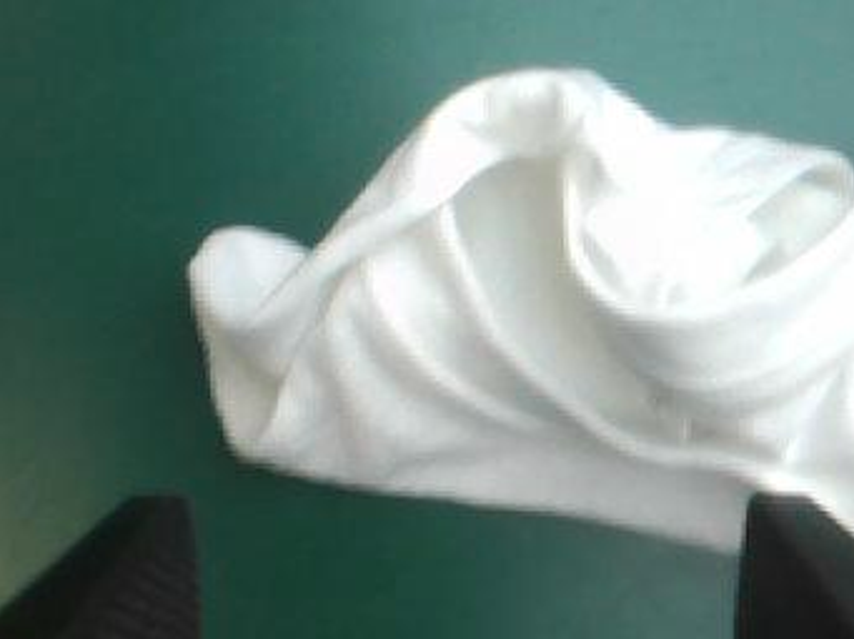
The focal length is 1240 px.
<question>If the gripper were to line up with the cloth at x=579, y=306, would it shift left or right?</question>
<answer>The cloth at x=579, y=306? right.</answer>
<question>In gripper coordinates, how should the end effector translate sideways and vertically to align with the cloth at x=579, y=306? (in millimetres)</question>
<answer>It's 24 millimetres to the right and 31 millimetres down in the gripper's frame.</answer>
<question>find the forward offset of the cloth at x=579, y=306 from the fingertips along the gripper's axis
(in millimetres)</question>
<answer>Still 139 millimetres.</answer>
